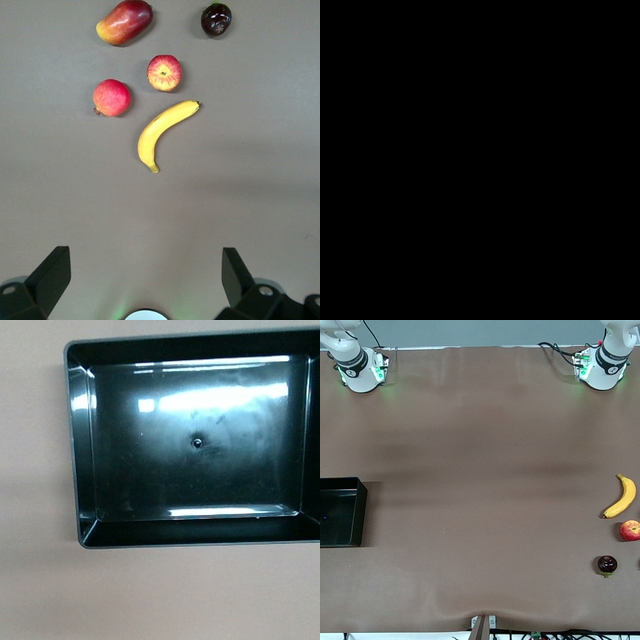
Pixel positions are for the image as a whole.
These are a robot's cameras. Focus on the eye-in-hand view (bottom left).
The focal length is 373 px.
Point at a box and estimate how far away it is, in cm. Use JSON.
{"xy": [85, 430], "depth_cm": 51.0}
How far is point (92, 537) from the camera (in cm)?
50.4
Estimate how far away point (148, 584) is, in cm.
58.3
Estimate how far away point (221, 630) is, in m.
0.59
